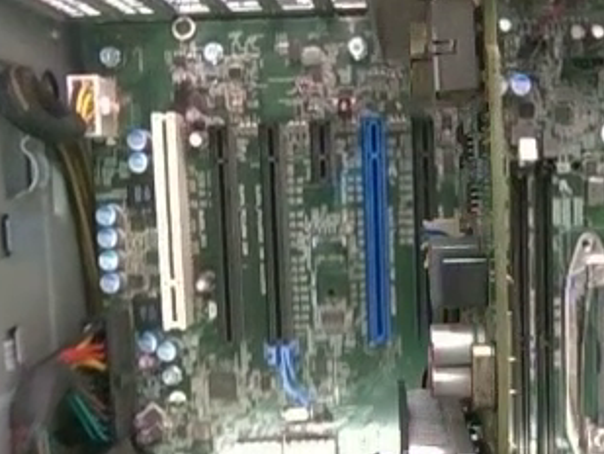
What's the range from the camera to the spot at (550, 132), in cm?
30.7 cm
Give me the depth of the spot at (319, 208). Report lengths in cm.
31.9 cm
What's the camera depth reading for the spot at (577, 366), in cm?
30.8 cm
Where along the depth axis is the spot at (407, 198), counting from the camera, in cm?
31.3 cm
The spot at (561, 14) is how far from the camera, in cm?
30.3 cm
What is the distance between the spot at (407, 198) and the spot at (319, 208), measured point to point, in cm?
3.6 cm
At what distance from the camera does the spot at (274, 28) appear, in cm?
31.8 cm
